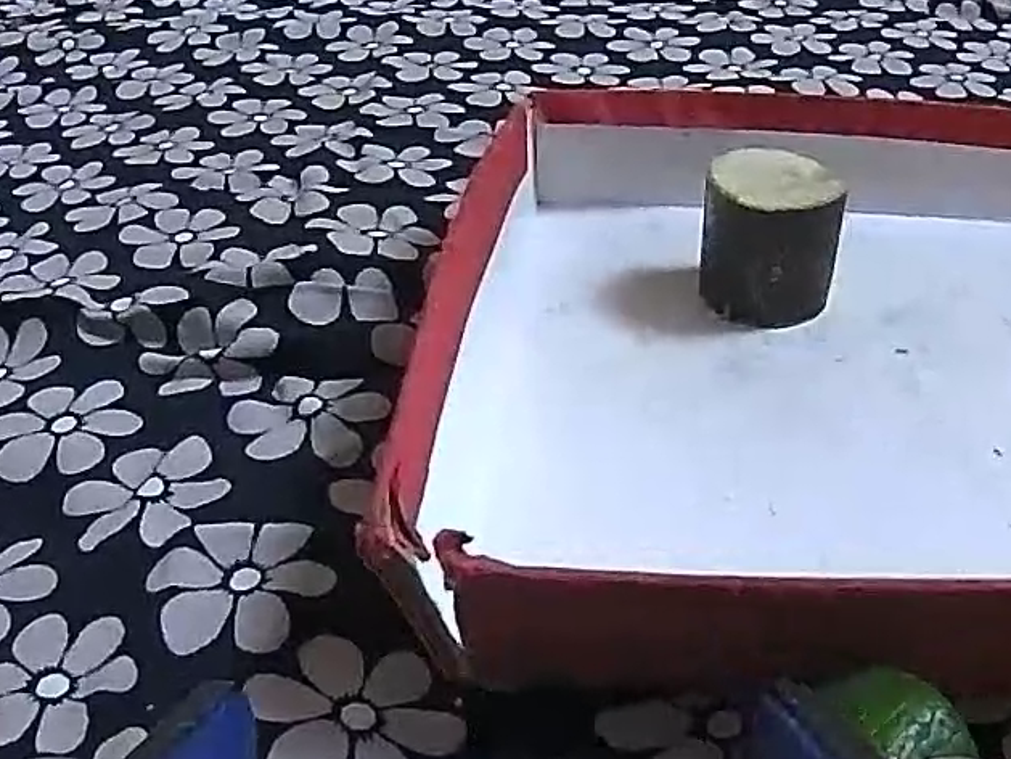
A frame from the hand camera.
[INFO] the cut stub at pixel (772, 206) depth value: 27.2 cm
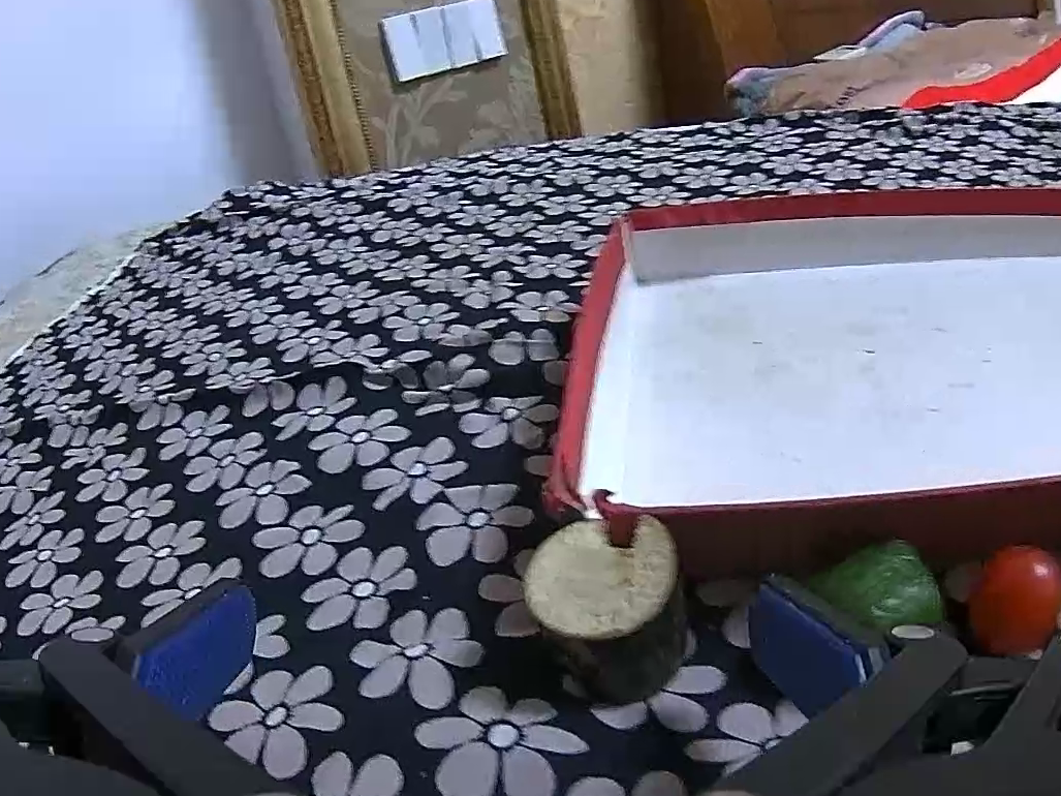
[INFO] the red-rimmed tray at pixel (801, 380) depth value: 26.8 cm
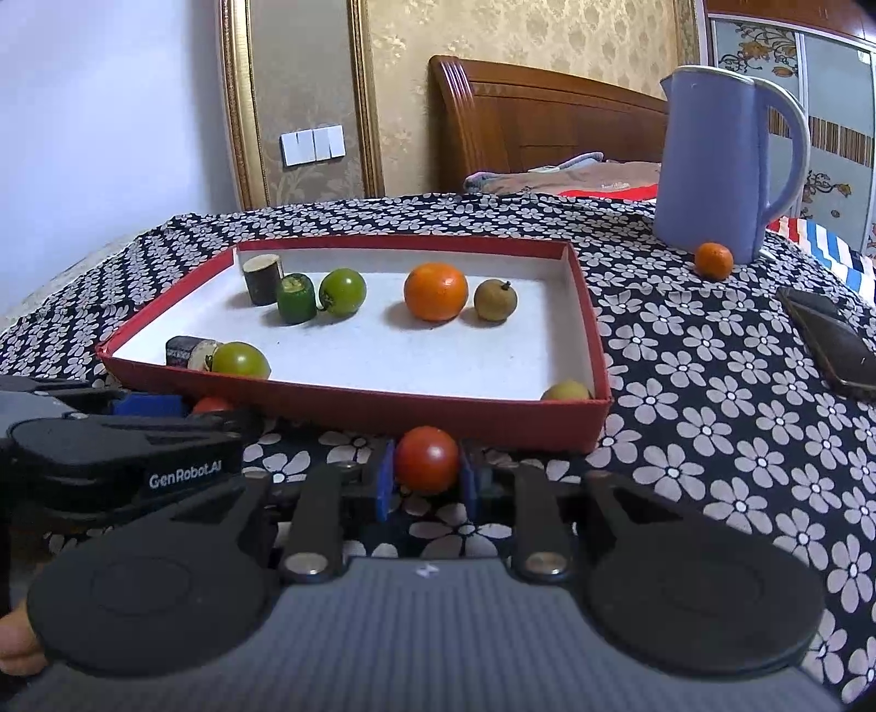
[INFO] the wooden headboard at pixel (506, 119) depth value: 120.5 cm
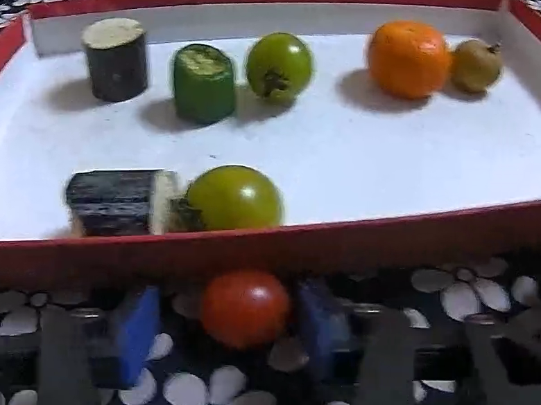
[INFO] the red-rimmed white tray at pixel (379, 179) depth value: 20.8 cm
